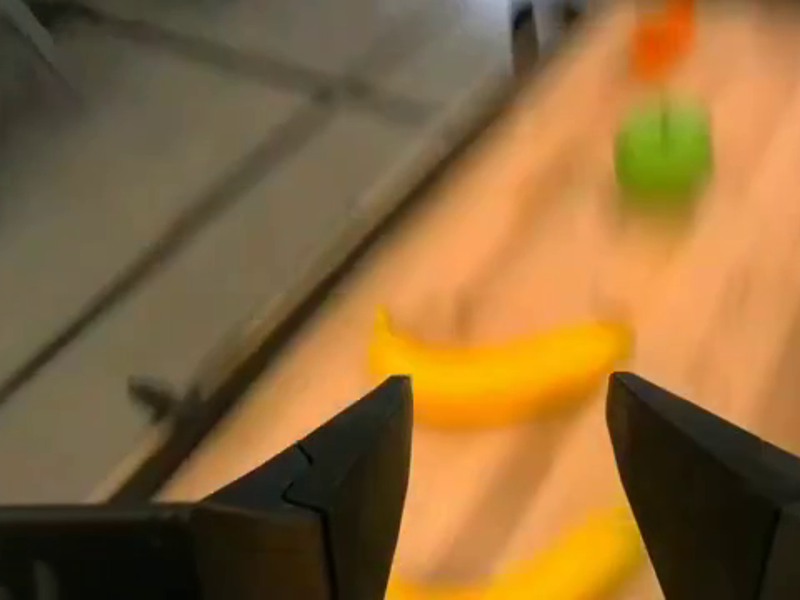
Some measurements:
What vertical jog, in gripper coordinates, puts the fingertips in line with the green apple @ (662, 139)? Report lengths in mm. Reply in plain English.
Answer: The TCP, moving up or down in gripper coordinates to center on the green apple @ (662, 139), needs to go 34 mm up.
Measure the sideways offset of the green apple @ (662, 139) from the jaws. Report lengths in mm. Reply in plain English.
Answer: The horizontal offset in the image from the tool tip to the green apple @ (662, 139) is 148 mm right.
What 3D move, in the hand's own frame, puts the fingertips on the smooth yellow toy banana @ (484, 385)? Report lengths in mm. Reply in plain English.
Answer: Using the gripper's own axes, the move from the fingertips to the smooth yellow toy banana @ (484, 385) is 6 mm right, 117 mm down and 223 mm forward.
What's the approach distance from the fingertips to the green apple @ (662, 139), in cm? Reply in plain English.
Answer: The gripper's remaining advance to be level with the green apple @ (662, 139) is 34 cm.
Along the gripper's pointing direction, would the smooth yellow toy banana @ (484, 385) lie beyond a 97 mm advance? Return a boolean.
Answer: true
